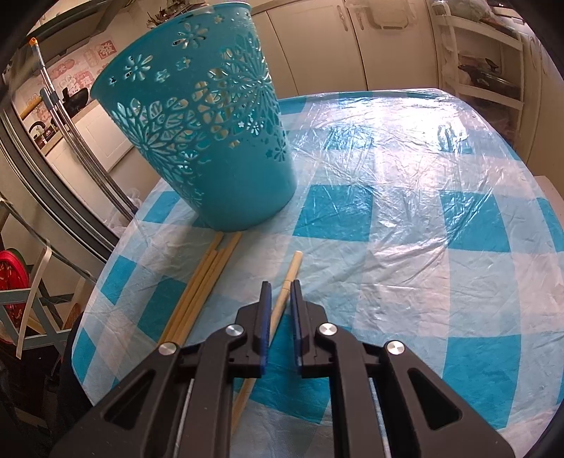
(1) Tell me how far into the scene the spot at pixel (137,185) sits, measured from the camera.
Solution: approximately 983 millimetres
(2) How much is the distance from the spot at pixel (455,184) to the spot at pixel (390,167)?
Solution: approximately 62 millimetres
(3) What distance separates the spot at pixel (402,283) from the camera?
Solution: approximately 110 millimetres
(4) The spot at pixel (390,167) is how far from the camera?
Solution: approximately 168 millimetres
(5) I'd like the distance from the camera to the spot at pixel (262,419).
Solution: approximately 86 millimetres
